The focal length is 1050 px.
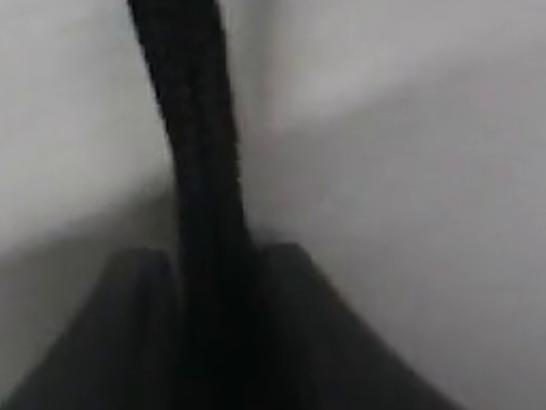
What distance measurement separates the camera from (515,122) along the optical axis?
0.119 metres

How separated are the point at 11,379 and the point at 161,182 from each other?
0.114 ft

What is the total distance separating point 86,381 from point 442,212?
52mm

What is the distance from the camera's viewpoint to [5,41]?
0.397 feet

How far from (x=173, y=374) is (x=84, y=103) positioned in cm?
3.3

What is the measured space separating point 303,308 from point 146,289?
0.016 metres

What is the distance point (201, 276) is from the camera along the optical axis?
0.390 ft

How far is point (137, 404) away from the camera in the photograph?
0.088m

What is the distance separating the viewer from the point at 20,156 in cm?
12.6

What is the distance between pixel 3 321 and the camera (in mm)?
135

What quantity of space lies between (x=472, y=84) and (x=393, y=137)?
11mm

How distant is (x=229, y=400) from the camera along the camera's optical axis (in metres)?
0.123

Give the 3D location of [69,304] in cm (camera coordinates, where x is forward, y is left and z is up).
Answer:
(13.3, 2.6, -1.2)

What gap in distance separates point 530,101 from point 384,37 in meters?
0.017

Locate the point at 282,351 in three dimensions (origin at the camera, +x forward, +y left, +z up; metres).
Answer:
(0.096, -0.001, -0.013)

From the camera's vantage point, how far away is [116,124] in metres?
0.123

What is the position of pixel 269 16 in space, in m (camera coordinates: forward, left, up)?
(0.117, 0.000, 0.021)

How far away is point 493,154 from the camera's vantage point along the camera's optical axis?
120mm
